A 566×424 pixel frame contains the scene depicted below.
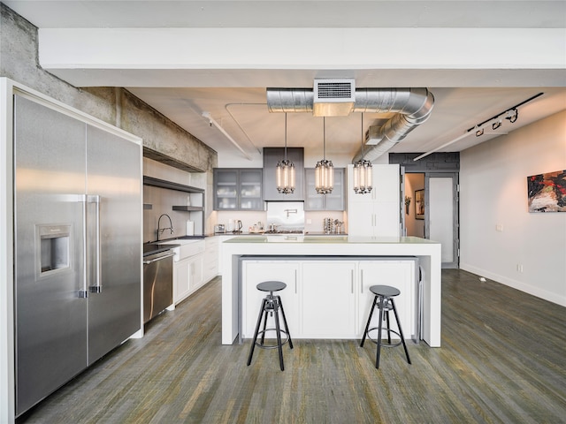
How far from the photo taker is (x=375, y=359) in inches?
97.1

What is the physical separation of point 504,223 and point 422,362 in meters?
4.08

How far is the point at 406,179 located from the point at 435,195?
203 centimetres

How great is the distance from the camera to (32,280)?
170 cm

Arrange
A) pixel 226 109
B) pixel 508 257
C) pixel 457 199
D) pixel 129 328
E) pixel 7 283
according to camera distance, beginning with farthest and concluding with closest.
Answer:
pixel 457 199, pixel 508 257, pixel 226 109, pixel 129 328, pixel 7 283

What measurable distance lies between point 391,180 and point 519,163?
2139 mm

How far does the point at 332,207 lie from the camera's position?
6.09 meters

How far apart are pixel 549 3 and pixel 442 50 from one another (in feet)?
2.15

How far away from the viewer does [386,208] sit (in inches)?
225

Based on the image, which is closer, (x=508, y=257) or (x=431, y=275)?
(x=431, y=275)

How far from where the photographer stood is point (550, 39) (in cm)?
204

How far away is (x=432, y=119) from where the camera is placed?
4047mm

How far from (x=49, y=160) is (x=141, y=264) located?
1361 millimetres

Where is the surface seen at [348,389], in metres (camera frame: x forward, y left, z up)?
(2.04, -0.52, -1.41)

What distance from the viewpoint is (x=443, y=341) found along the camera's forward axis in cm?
280

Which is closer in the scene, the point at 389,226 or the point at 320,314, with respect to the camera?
the point at 320,314

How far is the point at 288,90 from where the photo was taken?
2486 mm

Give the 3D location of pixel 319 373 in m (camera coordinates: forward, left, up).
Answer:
(2.25, -0.32, -1.41)

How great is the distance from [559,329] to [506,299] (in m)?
1.13

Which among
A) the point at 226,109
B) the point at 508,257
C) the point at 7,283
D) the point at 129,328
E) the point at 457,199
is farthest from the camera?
the point at 457,199

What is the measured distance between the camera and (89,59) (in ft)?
6.76

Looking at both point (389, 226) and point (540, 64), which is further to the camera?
point (389, 226)

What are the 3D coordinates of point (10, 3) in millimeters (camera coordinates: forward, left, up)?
(1790, 1896, 1447)
